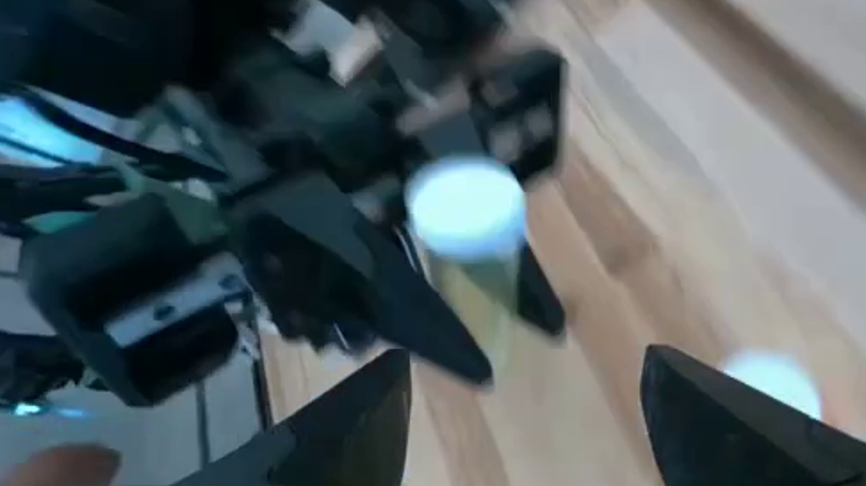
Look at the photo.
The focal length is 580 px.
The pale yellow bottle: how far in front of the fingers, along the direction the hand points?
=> ~3.8 cm.
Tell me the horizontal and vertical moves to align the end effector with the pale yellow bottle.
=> Left: 1.2 cm and up: 2.5 cm.
